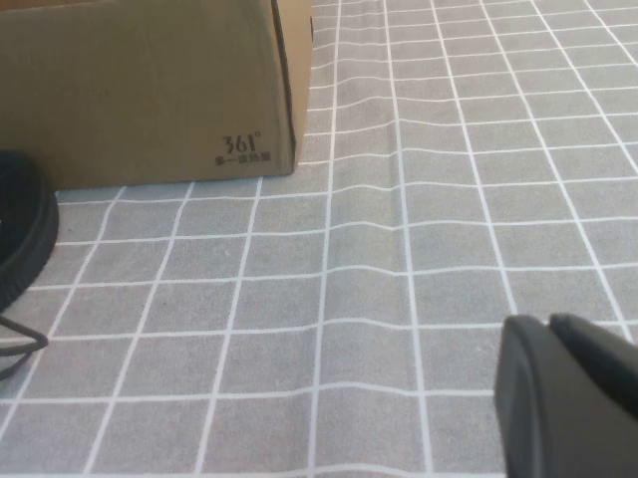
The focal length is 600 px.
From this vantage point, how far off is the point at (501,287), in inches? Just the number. 12.4
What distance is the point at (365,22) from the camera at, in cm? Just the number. 60.3
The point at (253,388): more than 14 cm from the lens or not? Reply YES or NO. YES
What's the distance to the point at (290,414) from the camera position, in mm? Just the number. 265
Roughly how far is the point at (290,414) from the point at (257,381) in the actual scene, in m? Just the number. 0.025
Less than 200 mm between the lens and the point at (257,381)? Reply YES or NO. NO
